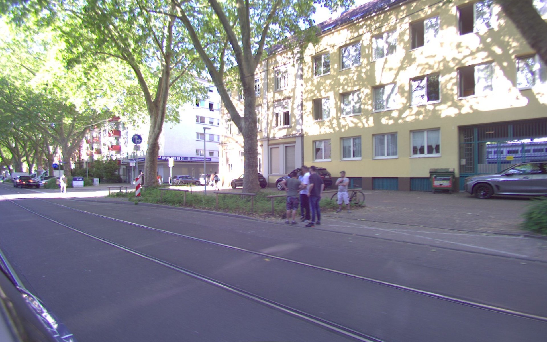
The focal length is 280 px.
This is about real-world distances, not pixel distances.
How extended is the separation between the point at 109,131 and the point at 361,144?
51.2 m

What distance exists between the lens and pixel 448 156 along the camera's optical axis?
17279 millimetres

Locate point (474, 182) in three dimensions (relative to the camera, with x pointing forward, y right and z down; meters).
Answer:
(13.89, 10.02, 0.61)

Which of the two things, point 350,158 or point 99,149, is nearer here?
point 350,158

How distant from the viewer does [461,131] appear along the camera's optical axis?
57.6 ft

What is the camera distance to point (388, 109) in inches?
787

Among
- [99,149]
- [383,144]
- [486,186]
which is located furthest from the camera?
[99,149]

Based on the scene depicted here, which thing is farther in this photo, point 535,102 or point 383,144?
point 383,144

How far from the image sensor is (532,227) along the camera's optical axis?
6893 mm

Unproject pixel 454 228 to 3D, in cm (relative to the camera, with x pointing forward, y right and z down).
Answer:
(764, 498, 152)

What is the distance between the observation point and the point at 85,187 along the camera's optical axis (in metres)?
39.8

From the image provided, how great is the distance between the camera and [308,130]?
24.4m

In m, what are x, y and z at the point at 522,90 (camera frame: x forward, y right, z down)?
(14.97, 13.34, -4.06)

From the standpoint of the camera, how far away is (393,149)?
65.1 feet

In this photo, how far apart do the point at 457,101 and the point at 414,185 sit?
553 centimetres

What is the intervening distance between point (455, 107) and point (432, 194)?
17.6ft

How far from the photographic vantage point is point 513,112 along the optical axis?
15208 millimetres

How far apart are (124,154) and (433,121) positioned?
2038 inches

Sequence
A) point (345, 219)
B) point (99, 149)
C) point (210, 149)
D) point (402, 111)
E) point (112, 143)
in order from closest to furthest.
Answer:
point (345, 219), point (402, 111), point (210, 149), point (112, 143), point (99, 149)

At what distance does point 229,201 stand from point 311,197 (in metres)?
5.47

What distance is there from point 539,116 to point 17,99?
53.8 m

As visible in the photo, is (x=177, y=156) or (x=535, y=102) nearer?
(x=535, y=102)

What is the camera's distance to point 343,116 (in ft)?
73.5
